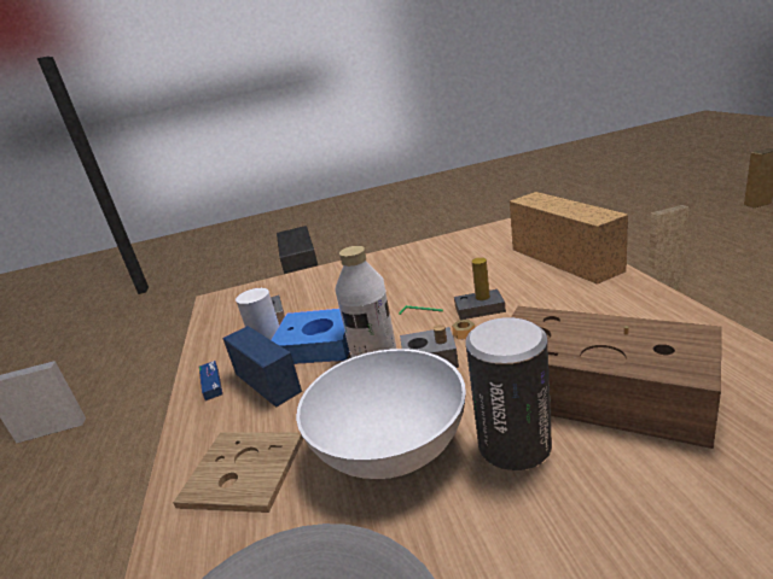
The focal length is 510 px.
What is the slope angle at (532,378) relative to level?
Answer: approximately 90°
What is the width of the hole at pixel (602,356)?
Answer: approximately 0.040 m
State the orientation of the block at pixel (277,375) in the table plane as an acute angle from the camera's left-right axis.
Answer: approximately 49°
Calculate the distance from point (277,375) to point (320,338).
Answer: approximately 0.093 m
